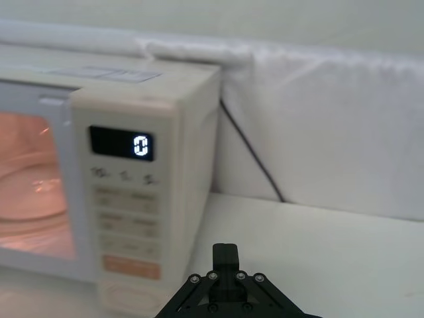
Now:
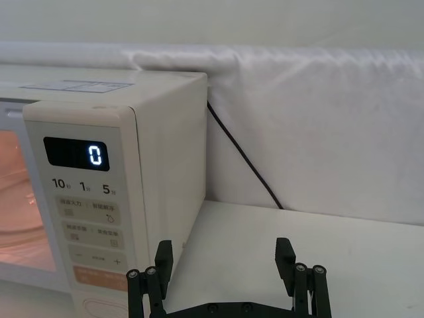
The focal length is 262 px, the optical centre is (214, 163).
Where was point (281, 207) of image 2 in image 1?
[282, 200]
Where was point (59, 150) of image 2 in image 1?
[104, 139]
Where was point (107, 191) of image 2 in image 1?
[149, 182]
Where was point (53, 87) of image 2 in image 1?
[84, 74]
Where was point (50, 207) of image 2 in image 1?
[86, 195]
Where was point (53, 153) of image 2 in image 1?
[98, 142]
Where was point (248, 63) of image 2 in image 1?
[263, 60]
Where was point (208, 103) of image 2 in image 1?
[220, 95]
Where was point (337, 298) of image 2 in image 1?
[341, 286]
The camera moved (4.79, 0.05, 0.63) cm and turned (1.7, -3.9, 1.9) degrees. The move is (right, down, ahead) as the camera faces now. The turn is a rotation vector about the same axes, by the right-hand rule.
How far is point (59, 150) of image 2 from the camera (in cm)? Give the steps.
Match in image 1: (104, 139)
Lens distortion: small
Corrected for the turn = (104, 139) rotated by (-1.7, 3.9, -1.9) degrees = (124, 151)
Disparity in x = 124 - 59 = 65 px
Pixels from centre = 124 - 214 = -90 px
Depth = (focal length * move right - pixels from centre * move ahead) / disparity = (262 * 4.79 - (-90) * 0.63) / 65 = (1254.98 - (-56.7)) / 65 = 1311.68 / 65 = 20.2 cm
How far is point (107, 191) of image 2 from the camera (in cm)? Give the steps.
Match in image 1: (149, 182)
Lens distortion: small
Corrected for the turn = (149, 182) rotated by (-1.7, 3.9, -1.9) degrees = (168, 191)
Disparity in x = 168 - 107 = 61 px
Pixels from centre = 168 - 214 = -46 px
Depth = (focal length * move right - pixels from centre * move ahead) / disparity = (262 * 4.79 - (-46) * 0.63) / 61 = (1254.98 - (-28.98)) / 61 = 1283.96 / 61 = 21.0 cm
